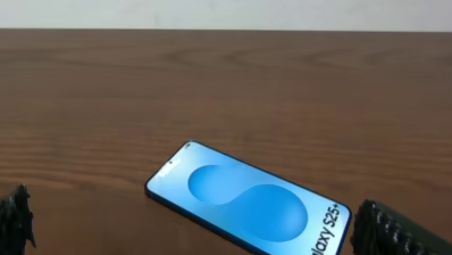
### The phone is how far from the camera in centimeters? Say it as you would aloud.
twenty-eight centimetres

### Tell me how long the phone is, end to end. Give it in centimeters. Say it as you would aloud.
sixteen centimetres

